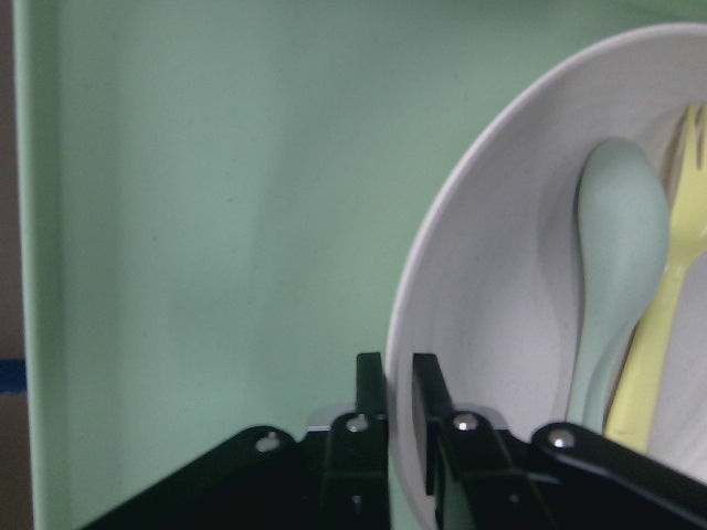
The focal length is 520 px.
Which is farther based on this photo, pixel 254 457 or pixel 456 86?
pixel 456 86

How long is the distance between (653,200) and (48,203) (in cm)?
19.4

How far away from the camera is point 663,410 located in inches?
8.90

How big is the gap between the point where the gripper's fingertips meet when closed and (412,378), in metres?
0.005

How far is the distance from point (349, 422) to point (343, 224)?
72mm

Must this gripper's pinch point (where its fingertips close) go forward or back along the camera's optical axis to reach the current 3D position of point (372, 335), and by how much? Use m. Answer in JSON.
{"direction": "forward", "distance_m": 0.019}

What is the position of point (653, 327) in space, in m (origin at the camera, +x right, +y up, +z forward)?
(0.110, -0.024, 0.195)

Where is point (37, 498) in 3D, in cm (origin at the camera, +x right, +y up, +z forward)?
(-9.8, -7.1, 15.4)

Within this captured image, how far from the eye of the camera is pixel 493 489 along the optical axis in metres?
0.083

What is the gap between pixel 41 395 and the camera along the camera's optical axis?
0.149 m

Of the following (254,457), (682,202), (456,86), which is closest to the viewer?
(254,457)

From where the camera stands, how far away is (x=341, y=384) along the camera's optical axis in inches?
7.00

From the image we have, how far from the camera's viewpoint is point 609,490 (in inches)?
3.59

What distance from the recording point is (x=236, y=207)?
0.512ft

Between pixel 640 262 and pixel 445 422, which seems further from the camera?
pixel 640 262

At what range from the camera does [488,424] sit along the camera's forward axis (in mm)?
112

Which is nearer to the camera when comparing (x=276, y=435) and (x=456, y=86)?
(x=276, y=435)

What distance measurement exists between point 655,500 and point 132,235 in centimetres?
14.0

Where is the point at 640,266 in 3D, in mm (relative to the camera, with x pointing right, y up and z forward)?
(100, -1, 185)

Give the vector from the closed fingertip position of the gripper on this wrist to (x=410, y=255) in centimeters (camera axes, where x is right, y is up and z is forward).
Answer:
(0.4, 4.1, 1.2)

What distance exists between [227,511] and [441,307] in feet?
0.349

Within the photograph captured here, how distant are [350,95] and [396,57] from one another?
18 mm

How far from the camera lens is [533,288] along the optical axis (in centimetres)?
19.2

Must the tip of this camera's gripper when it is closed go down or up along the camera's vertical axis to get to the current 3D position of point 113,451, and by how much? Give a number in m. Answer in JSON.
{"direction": "down", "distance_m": 0.019}

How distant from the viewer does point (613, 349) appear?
0.641 feet

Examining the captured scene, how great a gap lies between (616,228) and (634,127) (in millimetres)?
37

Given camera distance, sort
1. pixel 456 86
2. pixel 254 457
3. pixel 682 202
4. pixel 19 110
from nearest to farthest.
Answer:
pixel 254 457 → pixel 19 110 → pixel 456 86 → pixel 682 202
